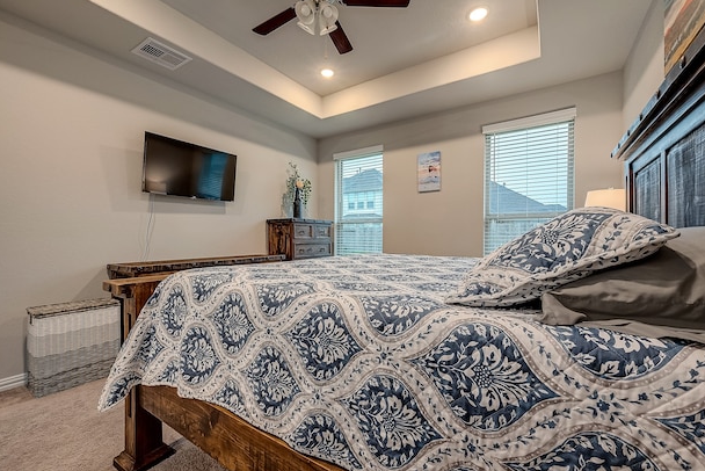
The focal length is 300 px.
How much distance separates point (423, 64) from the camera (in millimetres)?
3398

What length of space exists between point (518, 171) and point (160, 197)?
3966 millimetres

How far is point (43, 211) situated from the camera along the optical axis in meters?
2.40

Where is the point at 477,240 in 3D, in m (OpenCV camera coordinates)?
(1.56, 0.06, 3.67)

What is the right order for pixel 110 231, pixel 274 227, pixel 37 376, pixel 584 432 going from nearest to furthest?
pixel 584 432, pixel 37 376, pixel 110 231, pixel 274 227

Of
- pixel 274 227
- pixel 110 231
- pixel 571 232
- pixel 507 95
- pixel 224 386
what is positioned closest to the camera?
pixel 571 232

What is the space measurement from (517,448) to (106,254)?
10.9ft

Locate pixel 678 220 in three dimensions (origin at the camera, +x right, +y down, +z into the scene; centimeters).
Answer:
(141, -6, 125)

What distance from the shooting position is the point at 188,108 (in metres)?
3.36

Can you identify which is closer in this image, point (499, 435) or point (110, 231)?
point (499, 435)

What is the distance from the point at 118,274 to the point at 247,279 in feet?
7.03

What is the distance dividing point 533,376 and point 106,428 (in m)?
2.25

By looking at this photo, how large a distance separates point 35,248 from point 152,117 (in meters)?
1.53

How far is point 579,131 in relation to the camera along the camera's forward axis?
3.08 meters

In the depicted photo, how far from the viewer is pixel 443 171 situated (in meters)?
3.90

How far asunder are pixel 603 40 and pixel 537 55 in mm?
478

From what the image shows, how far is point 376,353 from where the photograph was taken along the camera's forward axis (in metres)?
0.77

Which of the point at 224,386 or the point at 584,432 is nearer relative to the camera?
the point at 584,432

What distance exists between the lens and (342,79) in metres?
3.79

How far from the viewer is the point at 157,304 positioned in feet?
4.39

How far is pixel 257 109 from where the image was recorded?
3.92m

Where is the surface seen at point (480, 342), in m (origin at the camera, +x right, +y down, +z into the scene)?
(0.29, 0.24, 0.65)
